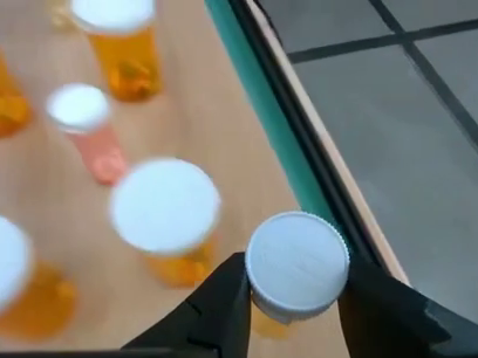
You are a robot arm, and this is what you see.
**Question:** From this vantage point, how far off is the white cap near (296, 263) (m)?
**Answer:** Approx. 0.094 m

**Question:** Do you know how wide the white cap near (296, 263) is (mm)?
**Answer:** Approx. 26 mm

